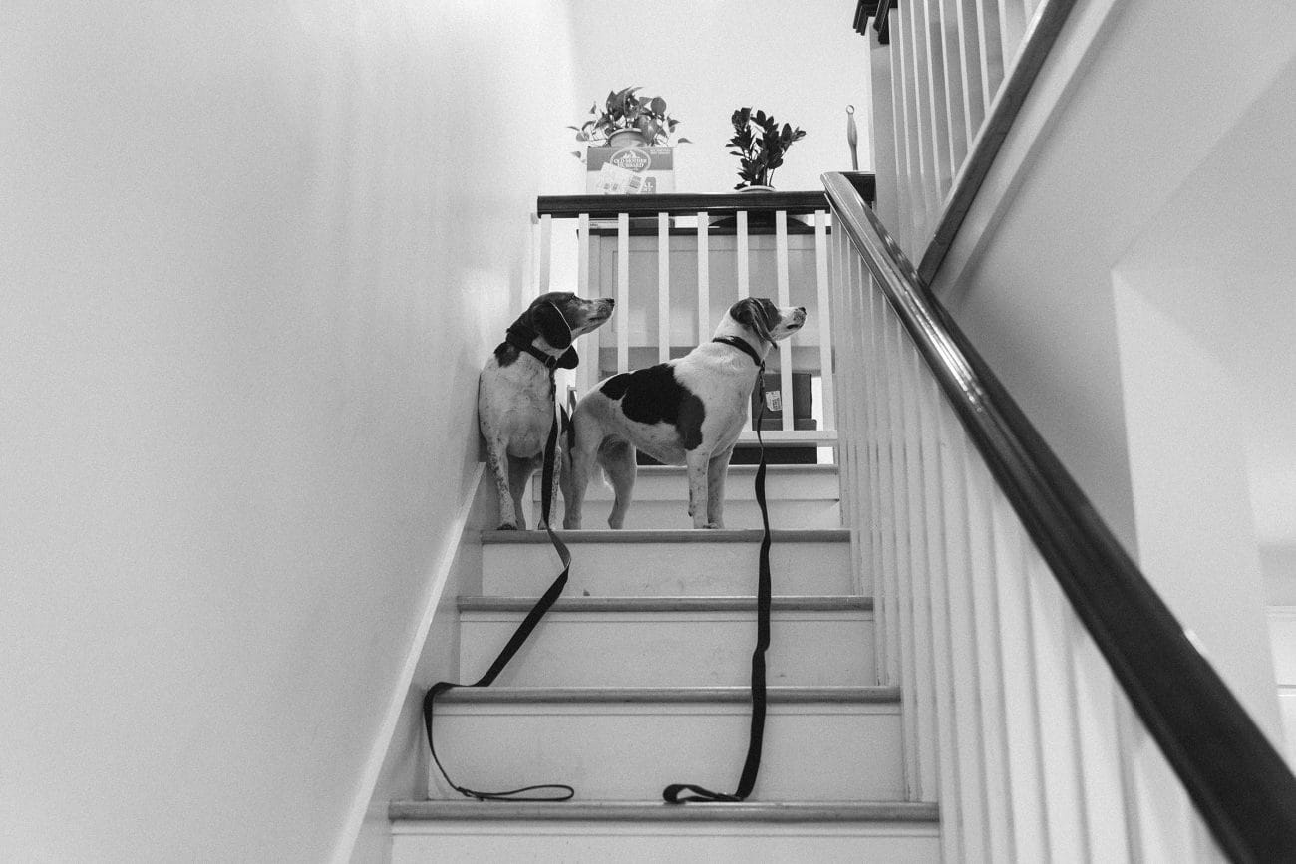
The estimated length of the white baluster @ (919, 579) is 0.80 meters.
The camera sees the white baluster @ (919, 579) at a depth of 2.98 meters.
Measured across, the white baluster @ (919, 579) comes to 0.03 meters.
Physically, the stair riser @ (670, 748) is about 0.87 meters in length.
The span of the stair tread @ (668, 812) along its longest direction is 0.94 meters.
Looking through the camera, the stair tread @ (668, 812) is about 2.99 meters away.
